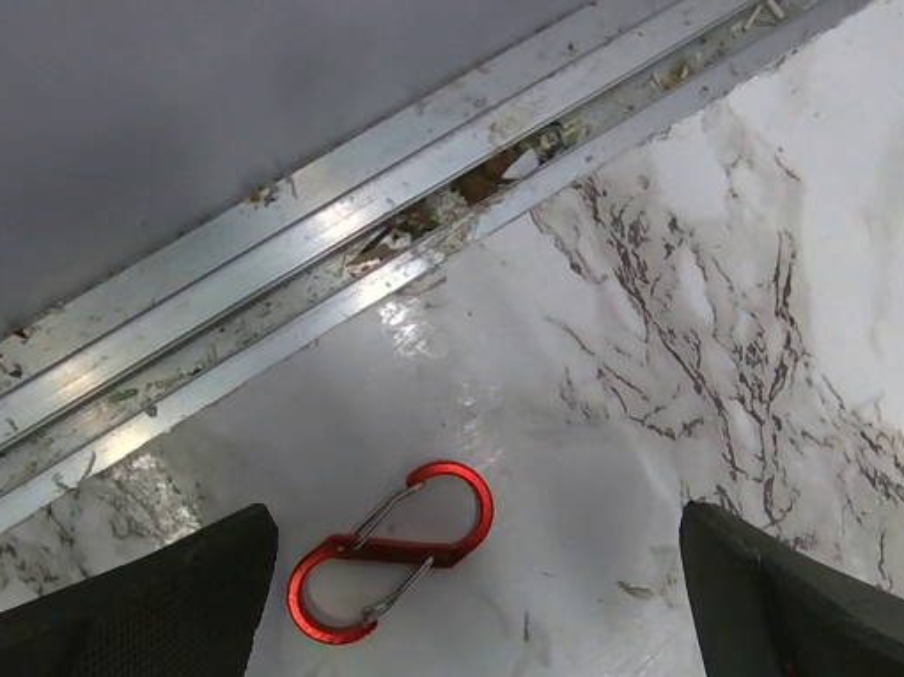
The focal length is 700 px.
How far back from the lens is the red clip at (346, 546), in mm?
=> I'd estimate 153 millimeters.
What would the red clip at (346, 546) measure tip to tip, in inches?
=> Estimated 2.0 inches.
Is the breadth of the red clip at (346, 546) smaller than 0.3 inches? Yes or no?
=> No.
